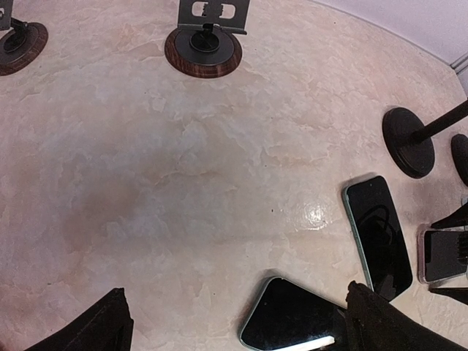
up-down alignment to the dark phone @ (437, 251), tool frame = Down 13 cm.
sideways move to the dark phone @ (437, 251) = Right 28 cm.
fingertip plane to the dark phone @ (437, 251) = 13 cm.
